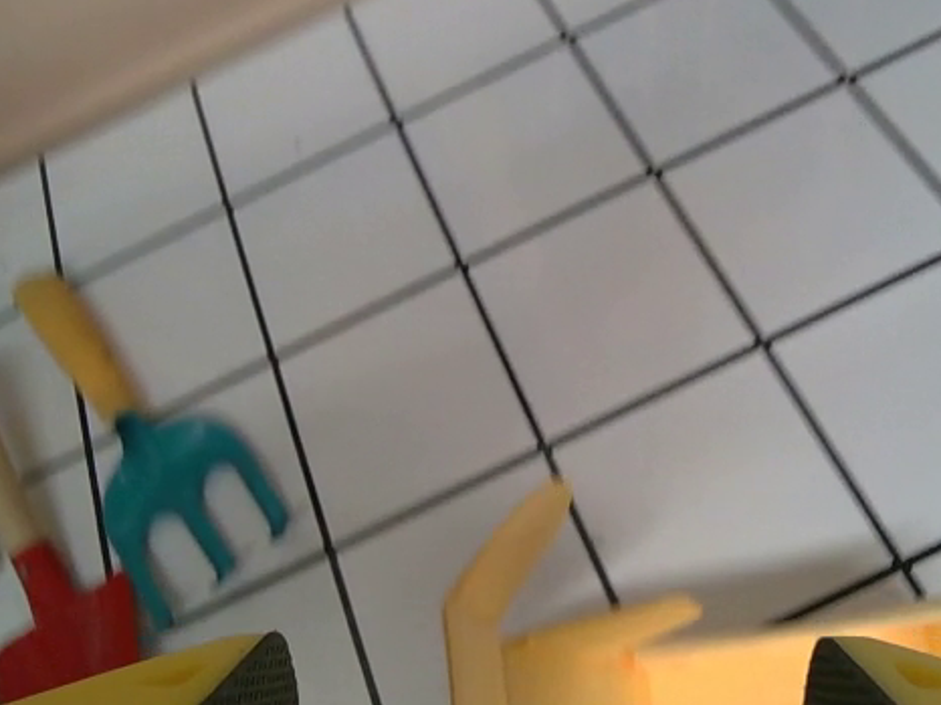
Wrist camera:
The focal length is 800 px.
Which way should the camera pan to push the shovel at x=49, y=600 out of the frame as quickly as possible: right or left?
right
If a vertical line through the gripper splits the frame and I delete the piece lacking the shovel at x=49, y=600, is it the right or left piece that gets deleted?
right
